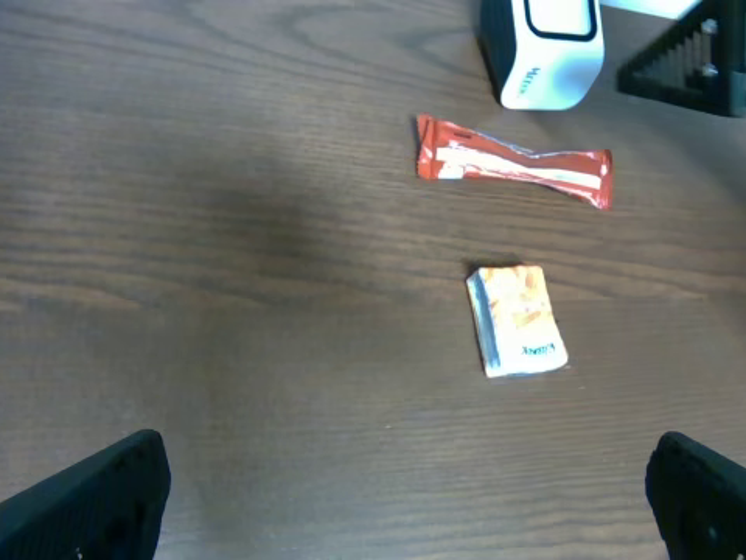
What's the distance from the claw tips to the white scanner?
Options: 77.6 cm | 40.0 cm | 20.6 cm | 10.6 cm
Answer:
40.0 cm
